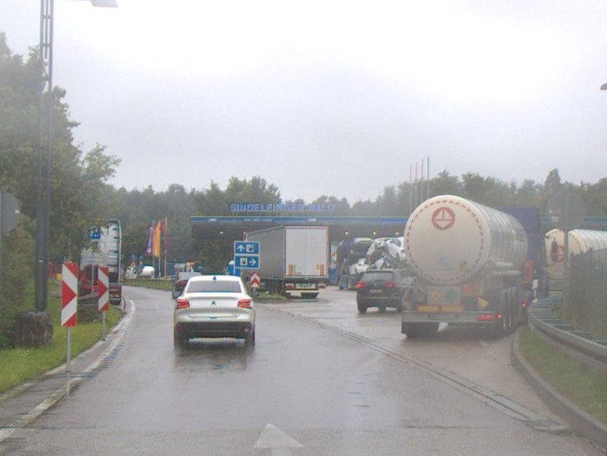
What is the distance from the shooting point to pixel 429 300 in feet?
91.7

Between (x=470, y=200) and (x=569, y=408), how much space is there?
1516 cm

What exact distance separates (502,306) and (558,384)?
530 inches

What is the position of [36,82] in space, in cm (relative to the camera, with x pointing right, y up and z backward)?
(-1098, 569, -4992)

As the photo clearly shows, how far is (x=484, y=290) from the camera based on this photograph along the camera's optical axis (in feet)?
97.5

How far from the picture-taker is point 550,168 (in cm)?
2782

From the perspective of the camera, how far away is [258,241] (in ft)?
233

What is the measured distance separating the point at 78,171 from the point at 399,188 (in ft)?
55.3

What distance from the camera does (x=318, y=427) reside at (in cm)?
1236

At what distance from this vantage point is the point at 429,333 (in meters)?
27.8

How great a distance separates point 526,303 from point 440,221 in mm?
2872

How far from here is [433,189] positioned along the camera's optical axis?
28162mm

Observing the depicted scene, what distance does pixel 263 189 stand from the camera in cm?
7101

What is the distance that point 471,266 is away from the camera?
28035mm

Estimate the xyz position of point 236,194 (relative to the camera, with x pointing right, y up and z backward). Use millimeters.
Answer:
(-3957, 1839, -70890)

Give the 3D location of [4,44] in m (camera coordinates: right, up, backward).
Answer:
(-12.50, 7.27, -50.70)
